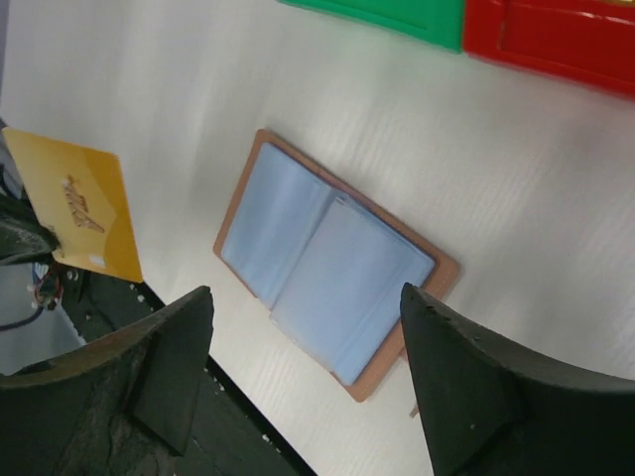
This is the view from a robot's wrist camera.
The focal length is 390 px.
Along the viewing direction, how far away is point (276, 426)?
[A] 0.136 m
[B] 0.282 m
B
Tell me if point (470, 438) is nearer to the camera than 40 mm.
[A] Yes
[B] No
B
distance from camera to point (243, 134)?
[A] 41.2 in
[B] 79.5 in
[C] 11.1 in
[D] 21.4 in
C
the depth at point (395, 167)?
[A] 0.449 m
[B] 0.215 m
B
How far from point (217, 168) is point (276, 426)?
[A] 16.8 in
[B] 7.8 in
B
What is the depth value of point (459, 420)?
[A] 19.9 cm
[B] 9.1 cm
B
